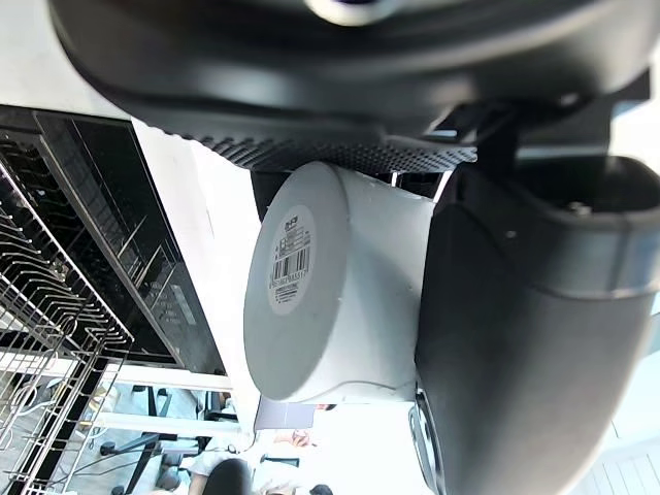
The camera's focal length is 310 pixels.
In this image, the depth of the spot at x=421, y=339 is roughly 7 cm.
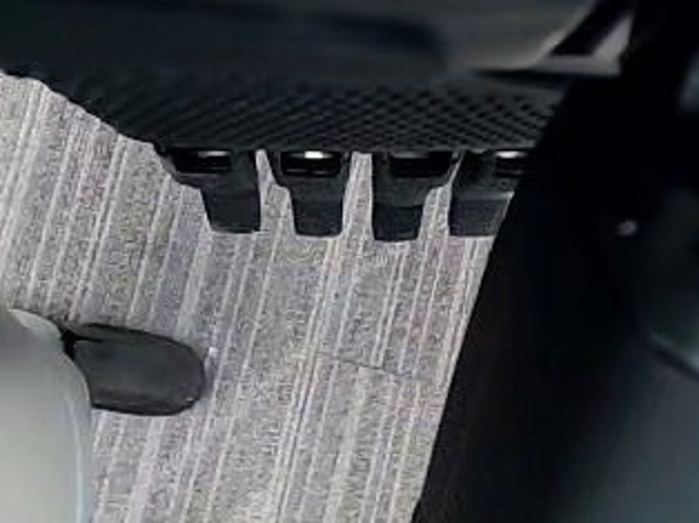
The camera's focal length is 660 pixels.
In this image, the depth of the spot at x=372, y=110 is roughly 7 cm.
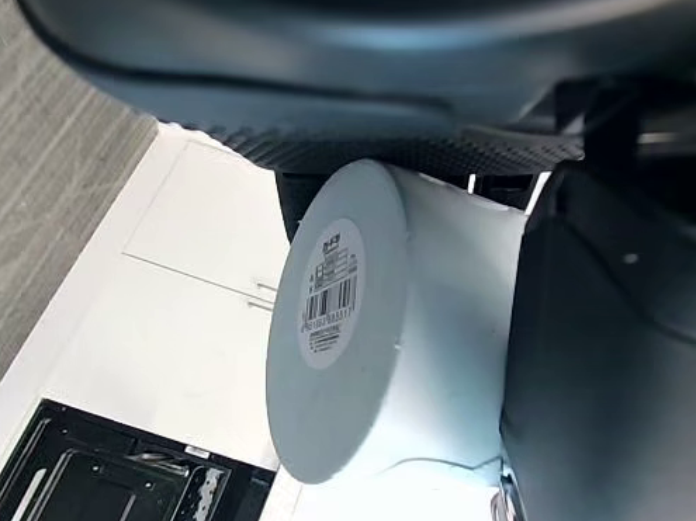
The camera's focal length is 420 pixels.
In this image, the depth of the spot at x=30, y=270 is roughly 118 cm.
